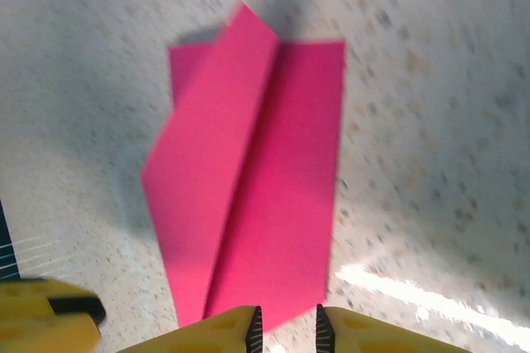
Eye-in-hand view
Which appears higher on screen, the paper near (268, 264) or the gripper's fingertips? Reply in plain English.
In the picture, the paper near (268, 264) appears higher than the gripper's fingertips.
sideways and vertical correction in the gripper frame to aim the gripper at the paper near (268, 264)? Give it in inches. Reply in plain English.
You'd move 0.3 inches left and 0.9 inches down.
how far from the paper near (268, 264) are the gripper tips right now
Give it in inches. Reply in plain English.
About 2.3 inches.
